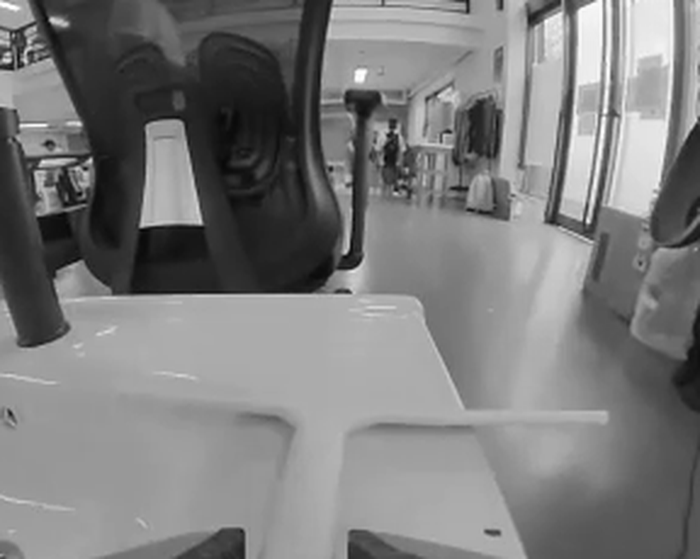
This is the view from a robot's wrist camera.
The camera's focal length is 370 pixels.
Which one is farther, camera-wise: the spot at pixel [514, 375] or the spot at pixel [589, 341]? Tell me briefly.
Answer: The spot at pixel [589, 341] is the more distant one.
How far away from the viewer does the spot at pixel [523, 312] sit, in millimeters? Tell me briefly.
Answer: It's about 1717 mm away.
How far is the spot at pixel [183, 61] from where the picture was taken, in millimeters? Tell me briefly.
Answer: I'd say 517 mm.
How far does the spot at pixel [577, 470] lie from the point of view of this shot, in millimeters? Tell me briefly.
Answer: Roughly 790 mm.
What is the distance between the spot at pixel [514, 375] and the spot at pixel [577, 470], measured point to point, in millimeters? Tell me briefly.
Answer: ~431 mm
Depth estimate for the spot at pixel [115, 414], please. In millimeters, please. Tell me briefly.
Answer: Roughly 174 mm from the viewpoint.
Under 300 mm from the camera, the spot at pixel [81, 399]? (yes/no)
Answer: Yes
